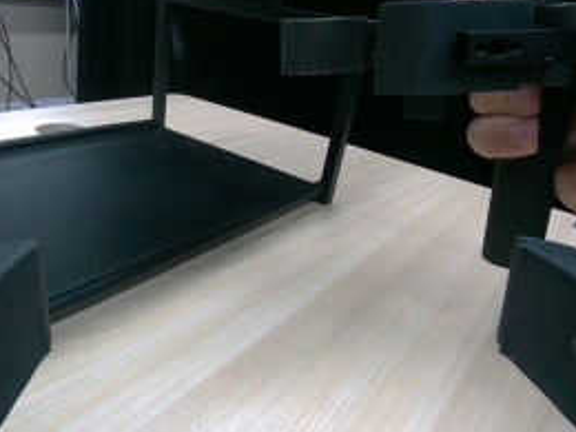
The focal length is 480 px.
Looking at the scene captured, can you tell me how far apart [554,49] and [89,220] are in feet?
0.835

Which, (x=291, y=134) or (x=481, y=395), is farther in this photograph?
(x=291, y=134)

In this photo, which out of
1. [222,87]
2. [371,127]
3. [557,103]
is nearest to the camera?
[557,103]

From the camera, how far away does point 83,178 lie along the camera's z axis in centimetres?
34.7

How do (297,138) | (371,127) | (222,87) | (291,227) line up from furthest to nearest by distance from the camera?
(222,87), (371,127), (297,138), (291,227)

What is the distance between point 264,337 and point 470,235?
0.232 meters

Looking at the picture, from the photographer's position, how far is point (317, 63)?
21.8 centimetres

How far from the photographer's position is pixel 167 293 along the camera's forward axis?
260 millimetres

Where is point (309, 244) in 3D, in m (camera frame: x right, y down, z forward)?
(0.014, 0.020, 0.345)

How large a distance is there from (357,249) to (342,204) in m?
0.073

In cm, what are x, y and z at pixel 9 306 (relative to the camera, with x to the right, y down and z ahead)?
(-4.4, 1.5, 7.2)

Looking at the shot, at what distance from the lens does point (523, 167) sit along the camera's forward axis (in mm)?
222

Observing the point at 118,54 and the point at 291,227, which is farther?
the point at 118,54

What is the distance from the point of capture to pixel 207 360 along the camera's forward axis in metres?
0.221

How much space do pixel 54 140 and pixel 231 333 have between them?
259 mm

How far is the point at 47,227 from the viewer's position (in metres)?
0.279

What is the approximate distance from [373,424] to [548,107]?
0.150m

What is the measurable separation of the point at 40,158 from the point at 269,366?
26.3 centimetres

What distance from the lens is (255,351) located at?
23.2cm

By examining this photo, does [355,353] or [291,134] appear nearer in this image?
[355,353]

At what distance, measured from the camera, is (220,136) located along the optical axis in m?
0.523

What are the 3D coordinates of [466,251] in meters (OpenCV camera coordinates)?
(0.133, 0.027, 0.378)

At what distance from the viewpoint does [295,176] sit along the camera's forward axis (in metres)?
0.426
